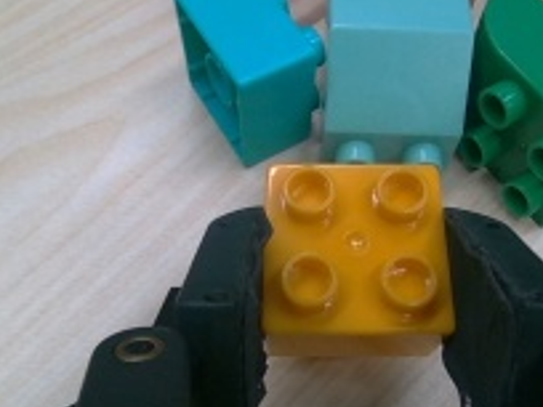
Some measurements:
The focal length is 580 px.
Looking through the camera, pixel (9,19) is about 0.172 meters away.
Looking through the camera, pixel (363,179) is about 0.095 meters away.
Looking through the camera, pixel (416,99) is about 0.127 meters away.
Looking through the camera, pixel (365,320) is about 0.086 meters away.
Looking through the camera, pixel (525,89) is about 0.119 meters away.
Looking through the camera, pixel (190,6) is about 0.130 meters away.
